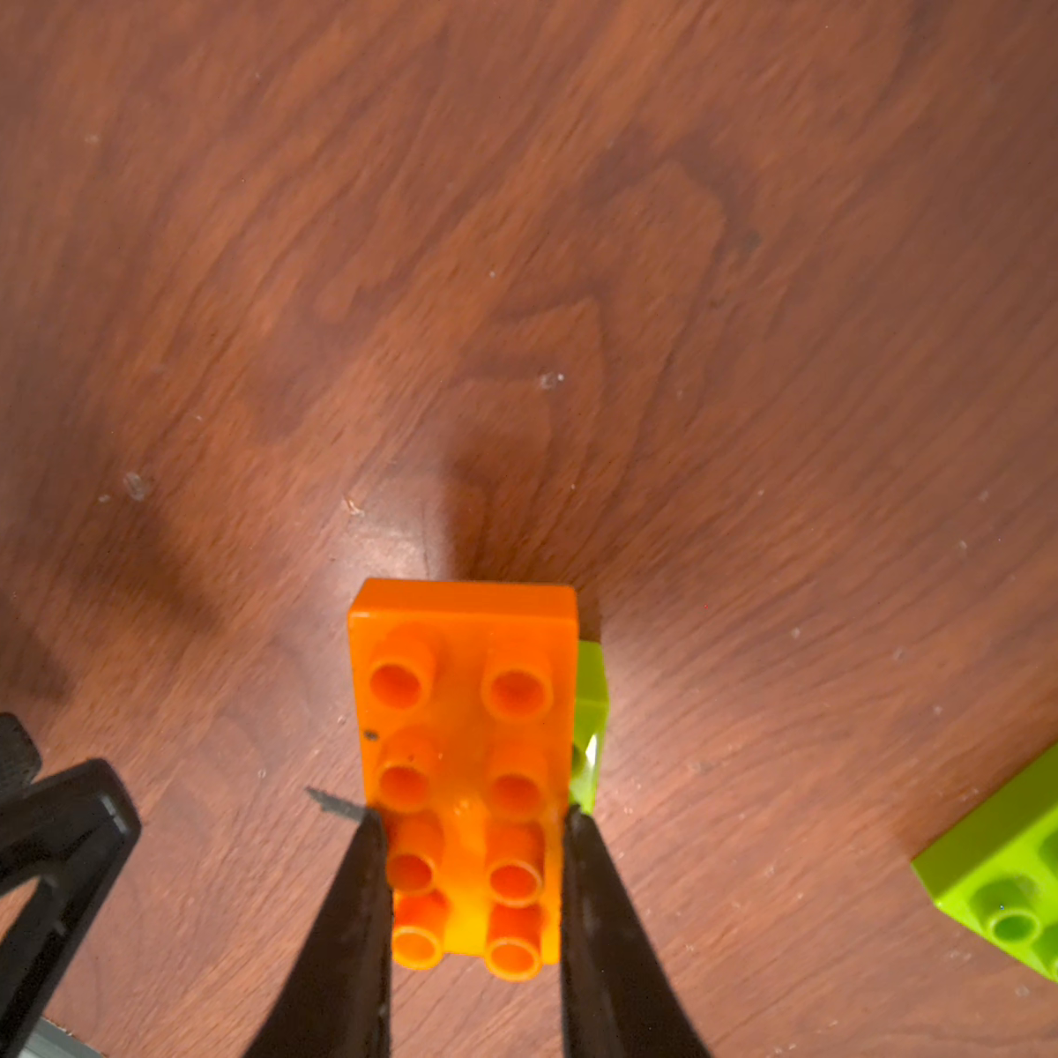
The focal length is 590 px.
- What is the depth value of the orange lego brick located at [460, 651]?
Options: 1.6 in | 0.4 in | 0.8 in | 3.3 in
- 3.3 in
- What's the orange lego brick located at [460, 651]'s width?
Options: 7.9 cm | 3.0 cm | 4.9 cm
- 3.0 cm
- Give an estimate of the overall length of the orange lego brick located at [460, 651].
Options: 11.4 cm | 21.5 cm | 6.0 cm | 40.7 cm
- 6.0 cm
